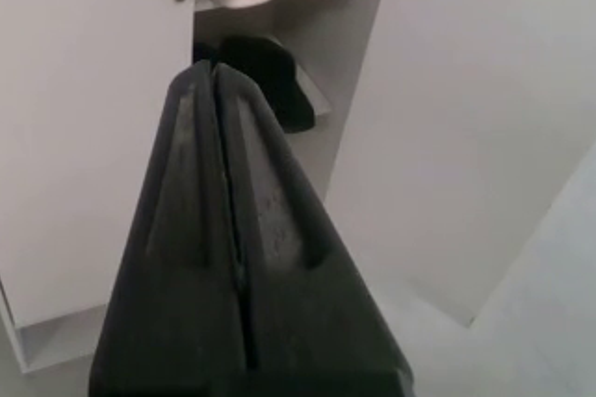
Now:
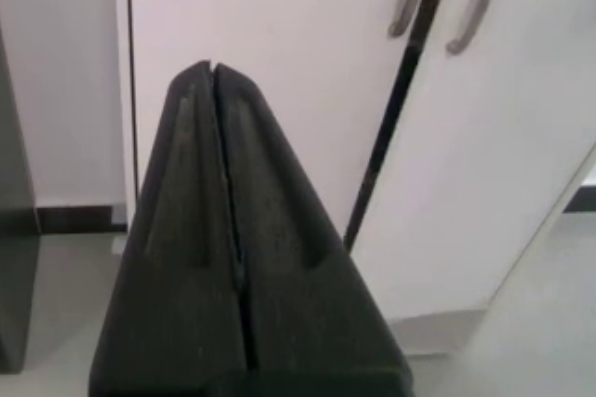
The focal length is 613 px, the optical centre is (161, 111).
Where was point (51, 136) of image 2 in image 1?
out of view
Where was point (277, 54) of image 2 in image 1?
[76, 35]
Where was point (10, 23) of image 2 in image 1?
out of view
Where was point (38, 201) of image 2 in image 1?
out of view
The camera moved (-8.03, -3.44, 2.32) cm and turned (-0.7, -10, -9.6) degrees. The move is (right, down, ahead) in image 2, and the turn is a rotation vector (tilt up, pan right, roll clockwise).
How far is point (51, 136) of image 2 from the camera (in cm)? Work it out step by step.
Match in image 1: out of view, so can't triangulate
Depth by eye: about 103.6 cm
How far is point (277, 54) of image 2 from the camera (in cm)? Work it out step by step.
Match in image 1: (76, 35)
Lens distortion: small
With the camera's turn undone = (76, 35) rotated by (0.7, 10, 9.6) degrees = (197, 24)
Parallax in x = 197 - 277 = -80 px
Pixels from centre = 197 - 161 = 36 px
Depth = (focal length * move right - pixels from centre * move ahead) / parallax = (613 * (-8.03) - 36 * 2.32) / (-80) = (-4922.39 - 83.52) / (-80) = -5005.91 / (-80) = 62.6 cm
